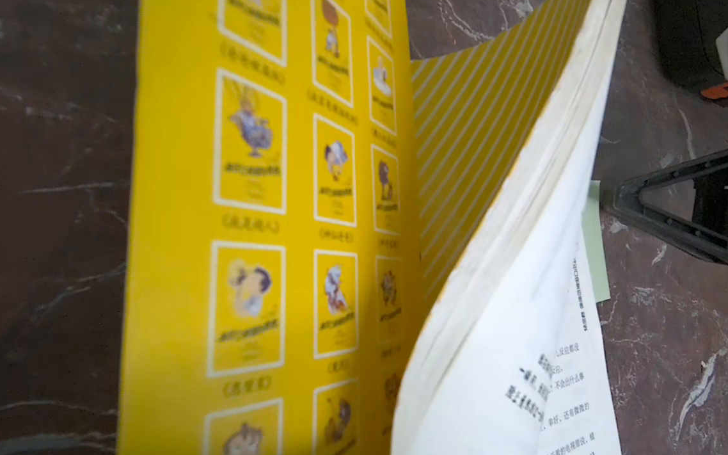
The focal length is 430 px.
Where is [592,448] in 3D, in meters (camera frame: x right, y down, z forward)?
(0.136, 0.123, 0.237)

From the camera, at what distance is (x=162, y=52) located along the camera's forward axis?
0.08 meters

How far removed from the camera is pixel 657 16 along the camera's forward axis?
0.39 meters

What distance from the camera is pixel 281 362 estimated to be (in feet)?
0.30

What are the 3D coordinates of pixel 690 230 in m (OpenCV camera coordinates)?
(0.192, 0.002, 0.240)

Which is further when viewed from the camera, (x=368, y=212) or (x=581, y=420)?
(x=581, y=420)

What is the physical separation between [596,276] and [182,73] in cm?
27.5

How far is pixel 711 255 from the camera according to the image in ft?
0.82

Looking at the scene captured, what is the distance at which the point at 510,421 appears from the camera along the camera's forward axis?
0.11 meters

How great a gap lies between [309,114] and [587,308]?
222mm

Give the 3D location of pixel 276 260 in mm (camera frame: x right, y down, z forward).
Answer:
(-18, 7, 92)

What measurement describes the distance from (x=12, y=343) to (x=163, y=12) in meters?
0.10

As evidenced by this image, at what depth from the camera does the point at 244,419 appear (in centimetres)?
8.2

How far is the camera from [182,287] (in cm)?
7.7

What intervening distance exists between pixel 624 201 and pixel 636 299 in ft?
0.29

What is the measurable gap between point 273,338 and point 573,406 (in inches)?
8.36

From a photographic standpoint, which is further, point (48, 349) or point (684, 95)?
point (684, 95)

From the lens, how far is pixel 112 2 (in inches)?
6.36

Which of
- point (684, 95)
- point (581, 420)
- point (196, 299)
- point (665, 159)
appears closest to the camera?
point (196, 299)

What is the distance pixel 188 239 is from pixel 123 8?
0.12 meters

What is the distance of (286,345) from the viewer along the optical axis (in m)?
0.09

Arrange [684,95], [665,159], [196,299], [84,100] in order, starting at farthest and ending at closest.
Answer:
[684,95], [665,159], [84,100], [196,299]

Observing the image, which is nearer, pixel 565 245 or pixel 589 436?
pixel 565 245
